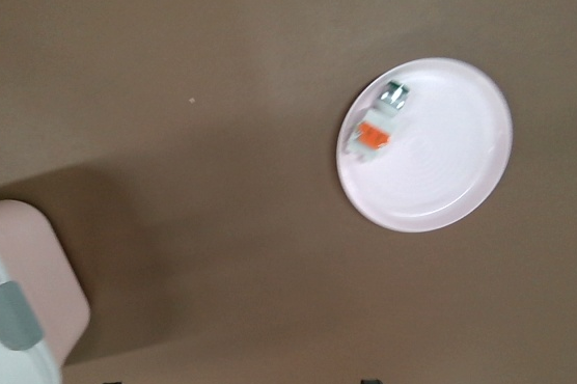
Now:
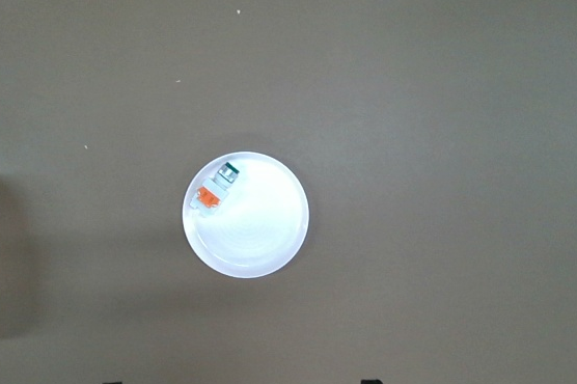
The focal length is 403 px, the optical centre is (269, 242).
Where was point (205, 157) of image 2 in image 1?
[355, 80]
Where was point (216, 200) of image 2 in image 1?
[385, 138]
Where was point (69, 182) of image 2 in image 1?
[179, 151]
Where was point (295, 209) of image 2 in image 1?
[488, 125]
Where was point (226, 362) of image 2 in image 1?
[409, 331]
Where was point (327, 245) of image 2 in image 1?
[534, 167]
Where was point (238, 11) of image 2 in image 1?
out of view
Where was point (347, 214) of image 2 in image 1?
[562, 118]
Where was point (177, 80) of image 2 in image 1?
out of view
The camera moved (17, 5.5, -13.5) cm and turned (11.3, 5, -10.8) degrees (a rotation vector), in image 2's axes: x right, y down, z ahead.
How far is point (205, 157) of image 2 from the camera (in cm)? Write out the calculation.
Match in image 1: (355, 80)
Lens distortion: small
Corrected for the turn = (355, 80) rotated by (-11.3, -5, 10.8) degrees = (335, 182)
Parallax in x = 335 − 205 = 130 px
Pixels from centre = 335 − 269 = 66 px
Depth = (focal length × move right − pixels from centre × move ahead) / parallax = (403 × 17 − 66 × (-13.5)) / 130 = (6851 − (-891)) / 130 = 7742 / 130 = 59.6 cm
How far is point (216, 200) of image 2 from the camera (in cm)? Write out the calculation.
Match in image 1: (385, 138)
Lens distortion: small
Corrected for the turn = (385, 138) rotated by (-11.3, -5, 10.8) degrees = (355, 240)
Parallax in x = 355 − 216 = 139 px
Pixels from centre = 355 − 269 = 86 px
Depth = (focal length × move right − pixels from centre × move ahead) / parallax = (403 × 17 − 86 × (-13.5)) / 139 = (6851 − (-1161)) / 139 = 8012 / 139 = 57.6 cm
